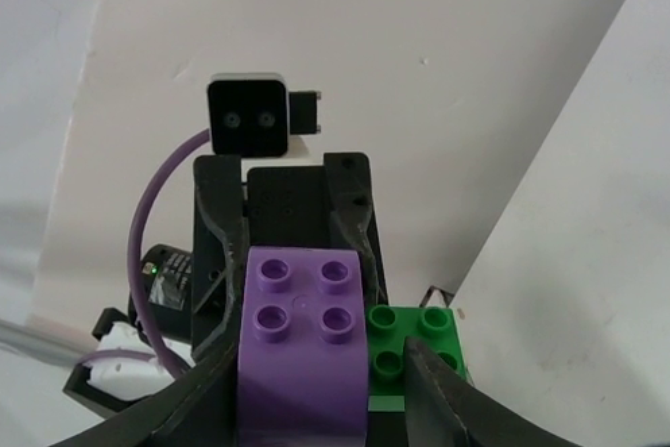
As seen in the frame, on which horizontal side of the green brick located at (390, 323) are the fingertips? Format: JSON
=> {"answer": "left"}
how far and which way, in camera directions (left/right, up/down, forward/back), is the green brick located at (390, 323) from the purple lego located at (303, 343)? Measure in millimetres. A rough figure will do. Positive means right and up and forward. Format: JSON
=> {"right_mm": 23, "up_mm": 3, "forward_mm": 20}
